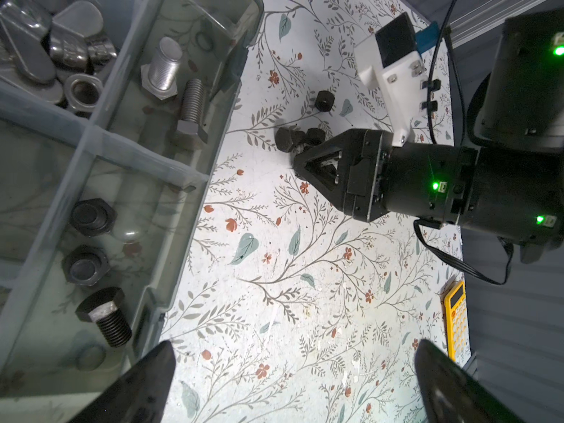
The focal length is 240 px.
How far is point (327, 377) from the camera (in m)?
0.293
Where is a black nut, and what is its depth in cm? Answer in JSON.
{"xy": [93, 216], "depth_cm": 14.8}
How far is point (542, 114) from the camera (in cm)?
12.9
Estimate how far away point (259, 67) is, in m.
0.248
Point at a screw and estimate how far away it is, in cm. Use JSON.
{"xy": [98, 309], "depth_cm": 14.4}
